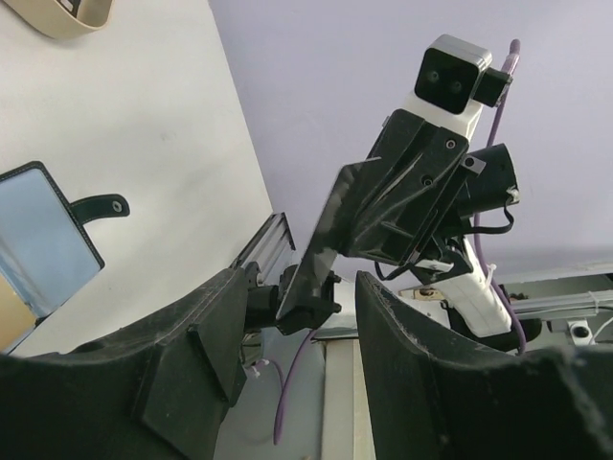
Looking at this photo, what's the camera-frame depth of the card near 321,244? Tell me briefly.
Depth: 0.216 meters.
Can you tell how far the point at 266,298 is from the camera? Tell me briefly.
The point at 266,298 sits about 0.533 meters away.
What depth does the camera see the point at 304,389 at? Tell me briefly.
I'd estimate 0.781 meters.
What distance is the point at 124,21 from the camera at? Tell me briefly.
Maybe 0.420 meters.
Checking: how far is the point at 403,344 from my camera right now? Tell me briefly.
It's 0.074 meters away.
